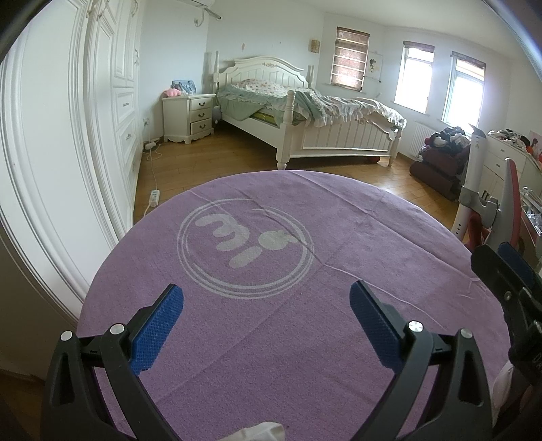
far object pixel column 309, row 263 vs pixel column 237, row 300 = Pixel column 309, row 263
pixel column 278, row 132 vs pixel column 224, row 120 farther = Pixel column 224, row 120
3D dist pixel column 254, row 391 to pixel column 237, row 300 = 81 millimeters
